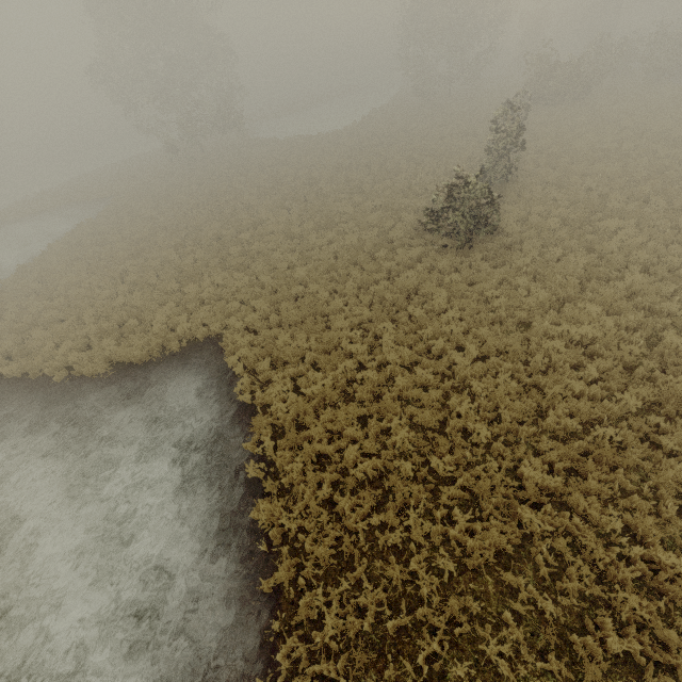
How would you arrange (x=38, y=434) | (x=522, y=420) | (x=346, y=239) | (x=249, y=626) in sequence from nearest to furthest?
(x=249, y=626) < (x=522, y=420) < (x=38, y=434) < (x=346, y=239)

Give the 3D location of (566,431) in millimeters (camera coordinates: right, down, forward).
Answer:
(5298, 2117, 8016)

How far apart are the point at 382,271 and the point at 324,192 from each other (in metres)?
11.6

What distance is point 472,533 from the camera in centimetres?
683

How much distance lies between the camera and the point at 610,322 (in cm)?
961

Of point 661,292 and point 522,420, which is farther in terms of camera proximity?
point 661,292

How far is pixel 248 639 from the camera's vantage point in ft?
20.5

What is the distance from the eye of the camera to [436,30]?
1305 inches

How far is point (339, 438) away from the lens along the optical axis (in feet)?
29.6

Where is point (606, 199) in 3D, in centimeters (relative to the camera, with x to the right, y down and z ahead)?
(1208, -641, 1549)

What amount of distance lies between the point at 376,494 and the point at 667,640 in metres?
4.89

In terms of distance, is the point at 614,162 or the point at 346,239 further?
the point at 614,162

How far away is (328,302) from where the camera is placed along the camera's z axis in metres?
13.7

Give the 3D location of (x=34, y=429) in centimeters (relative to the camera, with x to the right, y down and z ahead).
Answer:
(-1037, 301, 1154)

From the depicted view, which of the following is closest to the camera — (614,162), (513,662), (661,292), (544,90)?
(513,662)

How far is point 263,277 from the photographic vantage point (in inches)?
603

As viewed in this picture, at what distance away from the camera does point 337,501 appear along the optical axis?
7.71 metres

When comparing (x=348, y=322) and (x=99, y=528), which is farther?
(x=348, y=322)

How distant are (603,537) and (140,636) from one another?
9142 mm

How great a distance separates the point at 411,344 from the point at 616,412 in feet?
17.7
